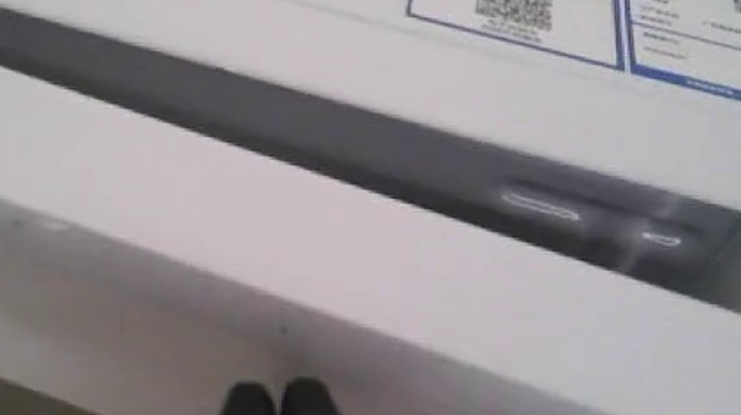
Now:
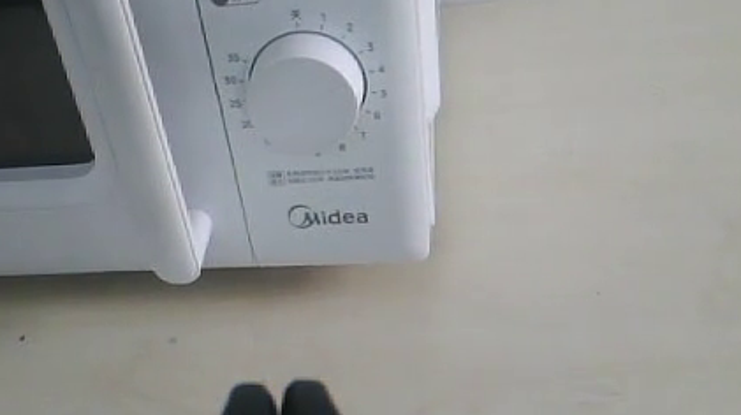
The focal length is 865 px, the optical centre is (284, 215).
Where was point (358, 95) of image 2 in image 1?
out of view
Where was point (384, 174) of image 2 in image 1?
out of view
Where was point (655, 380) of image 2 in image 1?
out of view
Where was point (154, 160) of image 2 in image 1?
out of view
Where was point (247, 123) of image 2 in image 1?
out of view
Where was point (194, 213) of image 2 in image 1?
out of view
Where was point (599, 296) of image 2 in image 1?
out of view
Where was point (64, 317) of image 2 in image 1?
out of view
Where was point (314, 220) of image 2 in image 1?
out of view
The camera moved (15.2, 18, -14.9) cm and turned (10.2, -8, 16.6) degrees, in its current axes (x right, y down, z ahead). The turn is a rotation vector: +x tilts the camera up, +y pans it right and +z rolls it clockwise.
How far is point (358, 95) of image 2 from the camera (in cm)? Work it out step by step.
Match in image 1: out of view, so can't triangulate
Depth ≈ 32.3 cm
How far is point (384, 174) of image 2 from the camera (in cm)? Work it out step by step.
Match in image 1: out of view, so can't triangulate
Depth ≈ 35.4 cm
